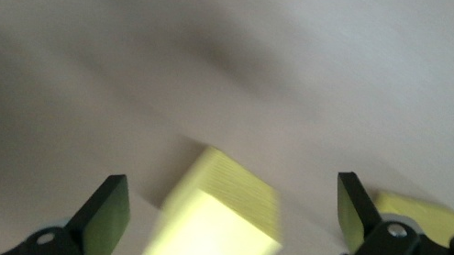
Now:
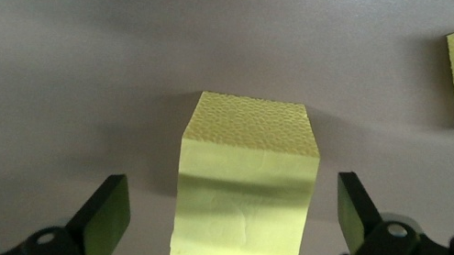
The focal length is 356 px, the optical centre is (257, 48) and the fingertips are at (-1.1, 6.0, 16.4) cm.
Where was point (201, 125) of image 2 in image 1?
[210, 180]
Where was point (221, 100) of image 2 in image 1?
[225, 162]
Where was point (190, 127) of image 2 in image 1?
[204, 179]
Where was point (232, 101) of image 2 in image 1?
[231, 166]
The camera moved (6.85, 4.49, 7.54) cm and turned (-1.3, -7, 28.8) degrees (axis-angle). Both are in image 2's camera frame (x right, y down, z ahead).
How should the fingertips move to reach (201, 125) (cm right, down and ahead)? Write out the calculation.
Same point in image 1: (210, 180)
Lens distortion: small
Without the rotation = (210, 180) rotated by (1.3, 7, -28.8) degrees = (319, 167)
Disparity in x = 319 - 201 = 118 px
Pixels from centre = 319 - 257 = 62 px
Depth = (focal length * move right - pixels from centre * move ahead) / disparity = (356 * 6.85 - 62 * 7.54) / 118 = (2438.6 - 467.48) / 118 = 1971.12 / 118 = 16.7 cm
Right of the camera = (x - centre x) * depth / focal length = (201 - 257) * 16.7 / 356 = -2.6 cm
Down from the camera = (y - centre y) * depth / focal length = (125 - 48) * 16.7 / 356 = 3.6 cm
Offset = (right, down, depth) - fingertips = (-2.6, 3.6, 16.7) - (-1.1, 6.0, 16.4) = (-1.5, -2.4, 0.3) cm
Between the fingers? no
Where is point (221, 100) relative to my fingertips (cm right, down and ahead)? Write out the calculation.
Same point in image 1: (225, 162)
Lens distortion: small
Without the rotation = (225, 162) rotated by (1.3, 7, -28.8) degrees = (324, 145)
Disparity in x = 324 - 221 = 103 px
Pixels from centre = 324 - 257 = 67 px
Depth = (focal length * move right - pixels from centre * move ahead) / disparity = (356 * 6.85 - 67 * 7.54) / 103 = (2438.6 - 505.18) / 103 = 1933.42 / 103 = 18.8 cm
Right of the camera = (x - centre x) * depth / focal length = (221 - 257) * 18.8 / 356 = -1.9 cm
Down from the camera = (y - centre y) * depth / focal length = (100 - 48) * 18.8 / 356 = 2.7 cm
Offset = (right, down, depth) - fingertips = (-1.9, 2.7, 18.8) - (-1.1, 6.0, 16.4) = (-0.8, -3.3, 2.4) cm
Between the fingers? no
